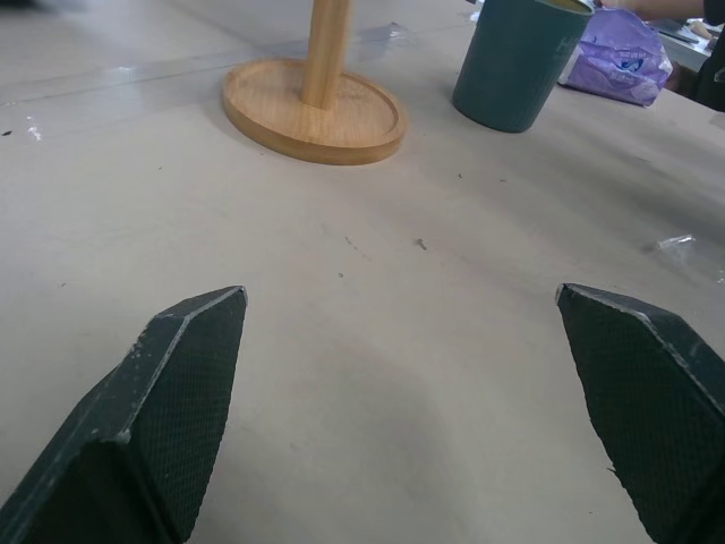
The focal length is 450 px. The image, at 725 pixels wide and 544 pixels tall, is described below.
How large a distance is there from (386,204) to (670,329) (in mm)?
184

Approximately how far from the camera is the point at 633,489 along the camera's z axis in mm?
74

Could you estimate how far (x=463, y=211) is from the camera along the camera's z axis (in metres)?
0.258

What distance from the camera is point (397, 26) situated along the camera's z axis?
0.503 metres

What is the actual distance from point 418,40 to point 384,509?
0.486 meters

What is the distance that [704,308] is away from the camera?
24.4cm

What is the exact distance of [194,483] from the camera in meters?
0.072

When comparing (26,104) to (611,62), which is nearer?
(26,104)

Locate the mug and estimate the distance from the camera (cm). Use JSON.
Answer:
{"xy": [521, 61], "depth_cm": 32.0}

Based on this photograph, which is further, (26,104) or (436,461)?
(26,104)

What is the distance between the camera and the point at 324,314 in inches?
6.90

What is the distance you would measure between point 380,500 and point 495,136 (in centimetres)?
30.0

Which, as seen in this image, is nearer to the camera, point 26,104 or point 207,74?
point 26,104

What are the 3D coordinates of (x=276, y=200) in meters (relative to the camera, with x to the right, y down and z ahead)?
(-0.043, -0.037, 0.224)

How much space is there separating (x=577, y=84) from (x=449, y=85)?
178 millimetres

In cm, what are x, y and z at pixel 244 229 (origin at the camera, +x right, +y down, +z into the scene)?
(-5.3, -2.0, 20.1)

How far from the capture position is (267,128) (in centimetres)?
25.2

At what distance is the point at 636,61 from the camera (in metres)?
0.456
